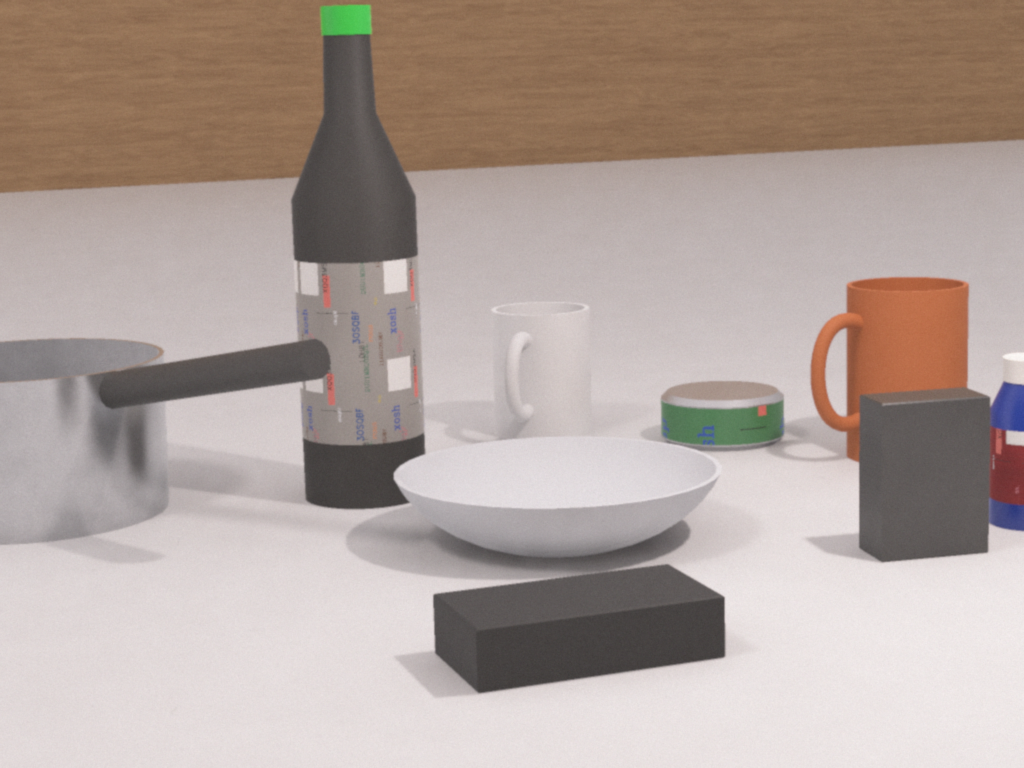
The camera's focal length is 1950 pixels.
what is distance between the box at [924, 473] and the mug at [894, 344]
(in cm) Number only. 22.7
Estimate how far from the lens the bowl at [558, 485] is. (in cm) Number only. 116.7
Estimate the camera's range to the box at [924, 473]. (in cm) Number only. 102.9
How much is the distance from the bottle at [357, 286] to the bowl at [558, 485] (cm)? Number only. 16.9
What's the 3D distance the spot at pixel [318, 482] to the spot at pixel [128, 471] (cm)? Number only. 11.6
